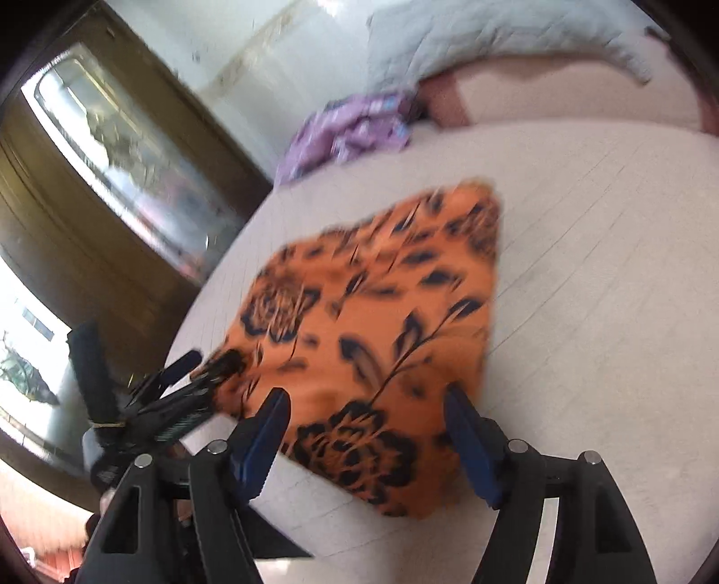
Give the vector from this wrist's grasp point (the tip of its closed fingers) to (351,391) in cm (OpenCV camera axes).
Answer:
(-0.9, 0.9, 3.8)

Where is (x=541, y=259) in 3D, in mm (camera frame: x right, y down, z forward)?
(155, -50, 204)

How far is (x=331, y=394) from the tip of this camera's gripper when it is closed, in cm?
4.9

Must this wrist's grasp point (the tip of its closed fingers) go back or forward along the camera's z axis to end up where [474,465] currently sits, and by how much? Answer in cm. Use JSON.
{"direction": "back", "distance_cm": 5.2}

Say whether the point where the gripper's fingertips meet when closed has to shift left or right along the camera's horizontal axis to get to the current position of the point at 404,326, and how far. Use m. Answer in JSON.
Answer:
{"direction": "right", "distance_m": 0.024}

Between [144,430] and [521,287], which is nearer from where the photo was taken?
[144,430]

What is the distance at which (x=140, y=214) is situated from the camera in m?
0.717

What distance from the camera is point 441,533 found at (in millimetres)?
132

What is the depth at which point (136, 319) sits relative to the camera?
75.2cm

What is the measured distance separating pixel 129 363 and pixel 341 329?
101.9 cm

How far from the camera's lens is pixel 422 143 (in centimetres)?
47.0

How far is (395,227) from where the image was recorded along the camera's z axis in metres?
0.257

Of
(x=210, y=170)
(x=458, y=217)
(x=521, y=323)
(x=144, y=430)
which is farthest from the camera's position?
(x=210, y=170)

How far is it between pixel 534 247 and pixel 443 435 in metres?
0.189

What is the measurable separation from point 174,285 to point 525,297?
1081 mm

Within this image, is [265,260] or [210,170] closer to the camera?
[265,260]

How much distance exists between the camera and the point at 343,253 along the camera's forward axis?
0.904 feet

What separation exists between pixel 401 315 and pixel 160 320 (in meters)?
1.014

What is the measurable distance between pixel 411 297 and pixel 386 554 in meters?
0.181

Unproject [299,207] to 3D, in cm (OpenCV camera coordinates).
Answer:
(-13.7, -23.1, 54.7)

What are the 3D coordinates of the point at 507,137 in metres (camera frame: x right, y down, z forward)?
(0.238, -0.299, 0.347)

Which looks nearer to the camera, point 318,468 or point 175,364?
point 318,468

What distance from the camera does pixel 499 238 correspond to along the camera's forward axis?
24.0 centimetres

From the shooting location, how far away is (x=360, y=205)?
408mm

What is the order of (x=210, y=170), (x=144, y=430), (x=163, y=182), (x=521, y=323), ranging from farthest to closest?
(x=210, y=170) > (x=163, y=182) > (x=521, y=323) > (x=144, y=430)

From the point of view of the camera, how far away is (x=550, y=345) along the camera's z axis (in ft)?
0.528
